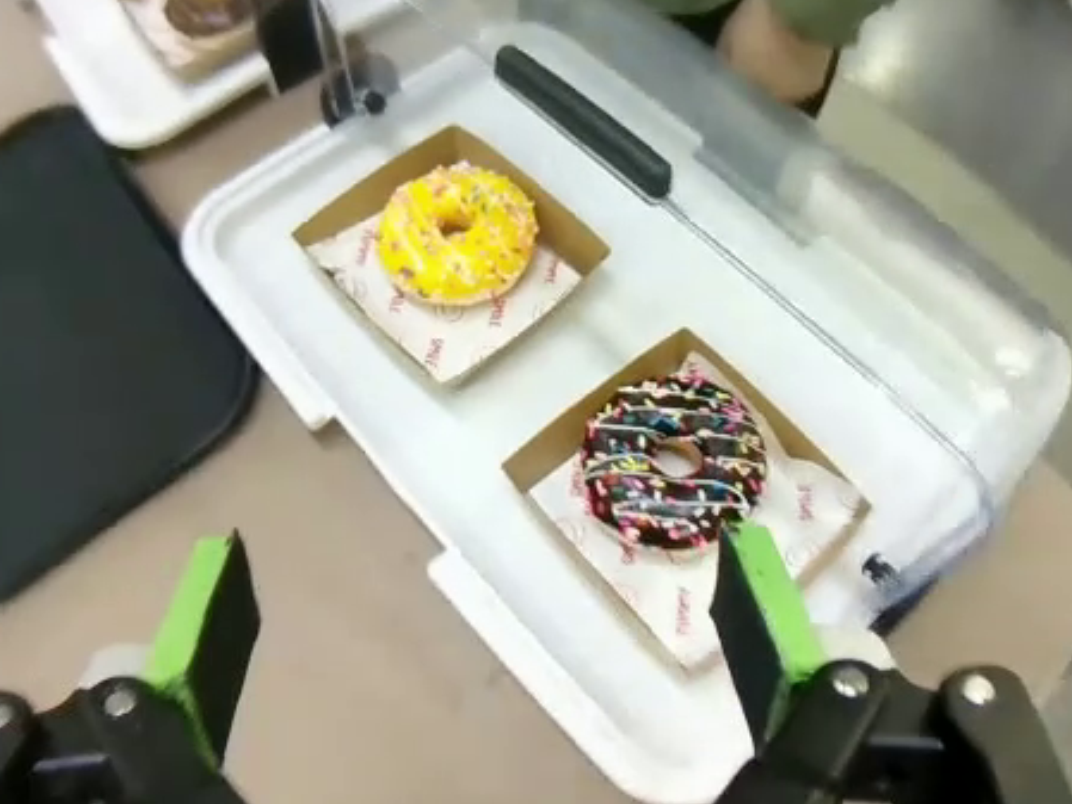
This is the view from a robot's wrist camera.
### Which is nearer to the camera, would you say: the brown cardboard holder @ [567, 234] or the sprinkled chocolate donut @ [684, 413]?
sprinkled chocolate donut

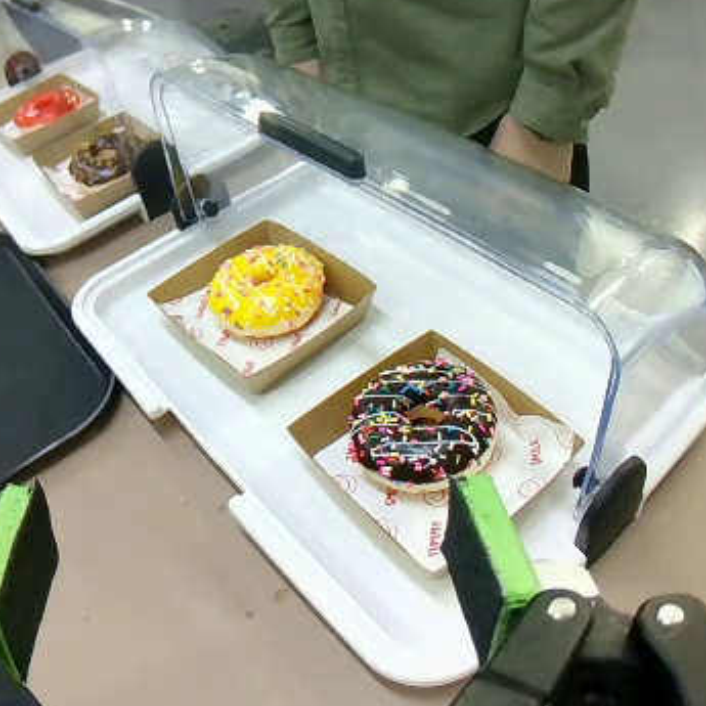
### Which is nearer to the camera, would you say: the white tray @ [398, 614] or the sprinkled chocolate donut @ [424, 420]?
white tray

